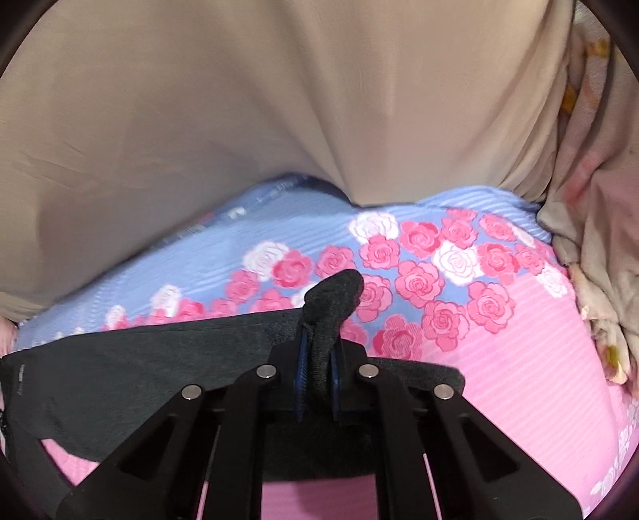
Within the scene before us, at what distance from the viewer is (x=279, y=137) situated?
17.7cm

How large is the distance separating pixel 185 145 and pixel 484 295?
0.254m

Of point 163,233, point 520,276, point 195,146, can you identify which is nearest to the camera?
point 520,276

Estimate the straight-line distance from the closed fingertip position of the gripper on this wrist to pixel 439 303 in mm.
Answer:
83

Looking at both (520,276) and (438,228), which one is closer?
(520,276)

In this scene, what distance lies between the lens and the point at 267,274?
7.65 inches

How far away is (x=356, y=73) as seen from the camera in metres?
0.121

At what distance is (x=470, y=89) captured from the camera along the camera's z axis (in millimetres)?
117

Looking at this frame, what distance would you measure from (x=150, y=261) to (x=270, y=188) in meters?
0.176

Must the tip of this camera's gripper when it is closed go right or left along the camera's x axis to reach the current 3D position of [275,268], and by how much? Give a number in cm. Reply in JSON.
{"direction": "left", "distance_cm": 3.4}

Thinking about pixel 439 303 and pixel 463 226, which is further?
pixel 463 226

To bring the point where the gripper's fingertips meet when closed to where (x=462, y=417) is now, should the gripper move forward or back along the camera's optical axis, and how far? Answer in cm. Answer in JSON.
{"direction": "back", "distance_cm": 7.5}

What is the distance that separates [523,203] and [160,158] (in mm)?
361

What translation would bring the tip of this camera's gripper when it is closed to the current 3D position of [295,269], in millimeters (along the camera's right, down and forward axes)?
(-18, -32, 62)

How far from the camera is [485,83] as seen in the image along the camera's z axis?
0.110m

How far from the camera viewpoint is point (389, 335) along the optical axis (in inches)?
5.66

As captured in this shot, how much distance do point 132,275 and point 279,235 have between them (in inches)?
8.33

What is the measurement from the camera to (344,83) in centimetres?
12.9

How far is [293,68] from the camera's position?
11.9cm

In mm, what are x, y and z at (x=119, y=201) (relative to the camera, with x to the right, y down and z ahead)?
(-212, -65, 197)

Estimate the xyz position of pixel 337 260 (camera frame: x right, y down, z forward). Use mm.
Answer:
(15, -2, 188)

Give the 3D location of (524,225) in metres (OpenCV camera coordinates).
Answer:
(0.197, -0.035, 0.173)

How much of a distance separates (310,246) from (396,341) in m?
0.103

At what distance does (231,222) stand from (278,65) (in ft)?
0.567

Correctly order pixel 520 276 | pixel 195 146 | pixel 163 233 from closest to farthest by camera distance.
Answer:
pixel 520 276, pixel 195 146, pixel 163 233

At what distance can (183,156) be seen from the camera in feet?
0.577
